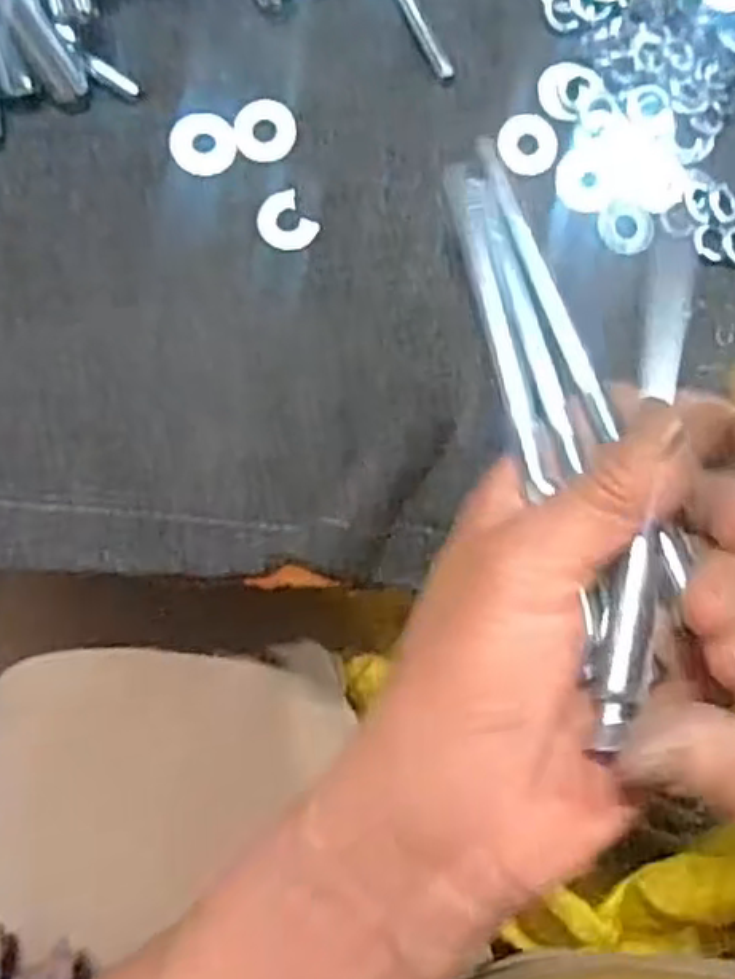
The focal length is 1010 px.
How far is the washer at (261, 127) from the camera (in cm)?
31.3
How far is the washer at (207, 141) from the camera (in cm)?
31.0
